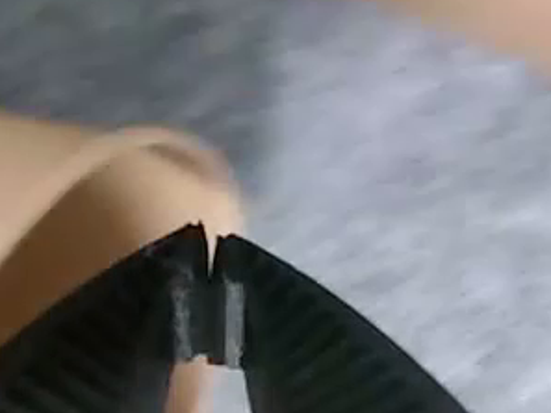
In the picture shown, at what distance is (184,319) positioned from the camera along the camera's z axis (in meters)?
0.120

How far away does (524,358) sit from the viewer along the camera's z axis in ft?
0.611

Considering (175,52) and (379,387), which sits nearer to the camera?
(379,387)

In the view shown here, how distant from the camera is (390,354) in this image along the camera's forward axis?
0.344 feet

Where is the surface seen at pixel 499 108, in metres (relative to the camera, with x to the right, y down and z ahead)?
(0.041, -0.018, 0.153)

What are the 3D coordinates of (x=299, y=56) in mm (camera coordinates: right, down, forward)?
(4, -27, 150)

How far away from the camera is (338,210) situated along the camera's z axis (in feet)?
0.549

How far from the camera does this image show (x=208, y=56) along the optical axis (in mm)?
150

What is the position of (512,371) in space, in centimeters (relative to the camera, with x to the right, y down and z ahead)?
(5.2, 3.6, 18.8)

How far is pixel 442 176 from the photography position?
162 millimetres

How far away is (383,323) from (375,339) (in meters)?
0.076

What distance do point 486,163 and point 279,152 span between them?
4.0 cm

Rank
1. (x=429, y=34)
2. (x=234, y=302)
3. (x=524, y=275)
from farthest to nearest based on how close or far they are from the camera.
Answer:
(x=524, y=275), (x=429, y=34), (x=234, y=302)

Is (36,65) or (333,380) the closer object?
(333,380)

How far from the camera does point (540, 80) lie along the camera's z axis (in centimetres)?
15.0

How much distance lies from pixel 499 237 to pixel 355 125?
0.039m

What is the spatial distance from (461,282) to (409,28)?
5.8 cm

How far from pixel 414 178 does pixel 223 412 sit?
0.074 m

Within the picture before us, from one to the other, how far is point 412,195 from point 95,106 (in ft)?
0.209

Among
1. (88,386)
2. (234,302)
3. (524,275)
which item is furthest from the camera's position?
(524,275)

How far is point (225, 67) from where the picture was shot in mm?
152

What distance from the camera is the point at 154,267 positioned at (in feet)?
0.400
